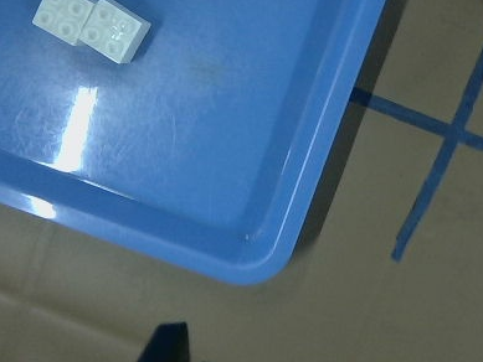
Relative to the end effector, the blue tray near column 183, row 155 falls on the left.
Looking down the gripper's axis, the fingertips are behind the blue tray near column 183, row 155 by 25.9 cm.
